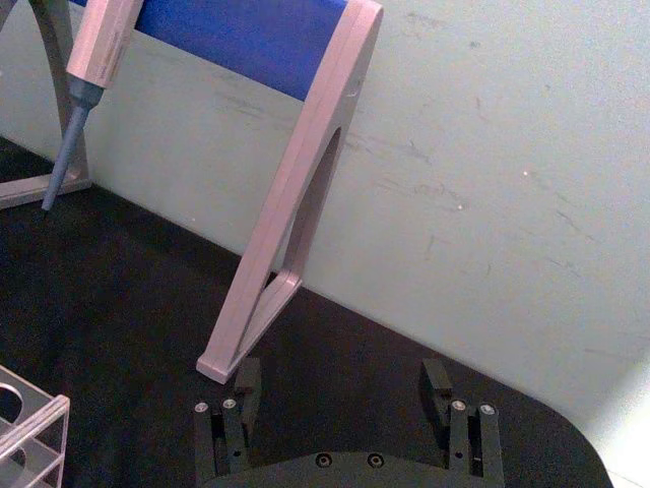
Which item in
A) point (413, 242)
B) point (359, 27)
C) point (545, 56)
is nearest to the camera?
point (359, 27)

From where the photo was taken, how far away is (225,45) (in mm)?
269

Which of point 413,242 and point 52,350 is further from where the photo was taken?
point 413,242

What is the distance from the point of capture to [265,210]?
10.72 inches

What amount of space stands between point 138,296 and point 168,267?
0.052m

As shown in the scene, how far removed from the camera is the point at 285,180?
267 millimetres

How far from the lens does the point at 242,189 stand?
1.447ft

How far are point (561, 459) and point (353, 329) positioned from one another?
8.59 inches

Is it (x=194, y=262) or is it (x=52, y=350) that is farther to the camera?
(x=194, y=262)

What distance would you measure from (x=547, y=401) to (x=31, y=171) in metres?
0.632

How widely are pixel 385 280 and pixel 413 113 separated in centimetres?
17.1

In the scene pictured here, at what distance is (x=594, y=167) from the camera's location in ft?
1.117

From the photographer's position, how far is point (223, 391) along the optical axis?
0.294 meters

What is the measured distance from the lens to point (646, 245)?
35.1cm

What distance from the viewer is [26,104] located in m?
0.483

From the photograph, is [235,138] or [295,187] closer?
[295,187]

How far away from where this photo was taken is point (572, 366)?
1.330ft

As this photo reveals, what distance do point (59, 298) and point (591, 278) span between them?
46.5 cm

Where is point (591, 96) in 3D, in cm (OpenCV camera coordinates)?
(22.0, -12.1, 32.4)

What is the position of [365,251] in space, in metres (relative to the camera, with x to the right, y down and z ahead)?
(0.045, 0.008, 0.423)

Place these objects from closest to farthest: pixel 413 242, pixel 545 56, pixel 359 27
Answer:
pixel 359 27 → pixel 545 56 → pixel 413 242

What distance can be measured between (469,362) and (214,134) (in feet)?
1.212

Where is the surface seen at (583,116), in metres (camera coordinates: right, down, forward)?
(0.217, -0.107, 0.330)
